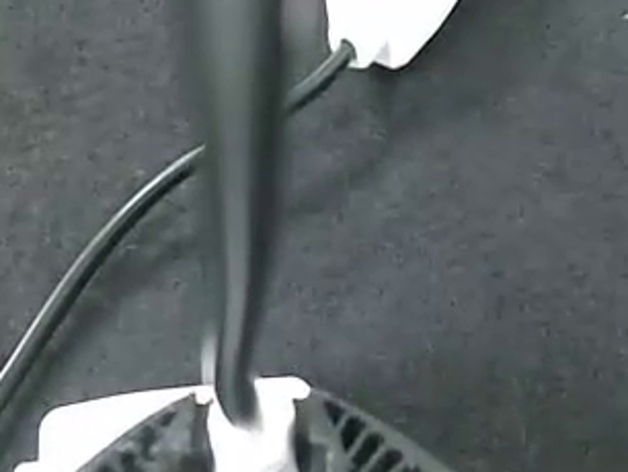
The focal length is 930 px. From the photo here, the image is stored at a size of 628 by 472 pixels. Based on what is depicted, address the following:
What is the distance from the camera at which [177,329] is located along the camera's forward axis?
18.0cm

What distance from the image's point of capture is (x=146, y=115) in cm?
19.5

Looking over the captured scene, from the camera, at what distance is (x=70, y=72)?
19.9cm

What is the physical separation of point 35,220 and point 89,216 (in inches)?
0.42

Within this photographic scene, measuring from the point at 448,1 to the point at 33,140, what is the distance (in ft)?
0.30

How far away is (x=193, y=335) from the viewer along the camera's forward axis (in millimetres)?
180

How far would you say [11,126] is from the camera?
0.642 feet

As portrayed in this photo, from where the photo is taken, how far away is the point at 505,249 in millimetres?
183

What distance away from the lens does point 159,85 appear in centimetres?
19.7

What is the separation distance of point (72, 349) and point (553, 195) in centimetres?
9.9

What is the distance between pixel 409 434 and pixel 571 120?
0.236 ft

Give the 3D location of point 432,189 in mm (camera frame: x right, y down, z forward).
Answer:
(24, -9, 187)

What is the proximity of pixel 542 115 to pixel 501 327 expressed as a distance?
0.149 feet

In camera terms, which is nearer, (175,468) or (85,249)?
(175,468)

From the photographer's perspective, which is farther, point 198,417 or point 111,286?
point 111,286

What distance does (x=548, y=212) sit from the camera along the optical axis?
18.5 cm

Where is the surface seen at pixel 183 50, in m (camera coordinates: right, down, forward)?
(-0.028, -0.039, 0.199)

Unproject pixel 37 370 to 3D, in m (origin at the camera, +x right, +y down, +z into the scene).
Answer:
(-0.053, 0.026, 0.179)

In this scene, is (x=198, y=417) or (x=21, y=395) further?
(x=21, y=395)

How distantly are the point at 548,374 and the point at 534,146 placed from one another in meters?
0.05

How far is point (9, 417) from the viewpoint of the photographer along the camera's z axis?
0.578 ft
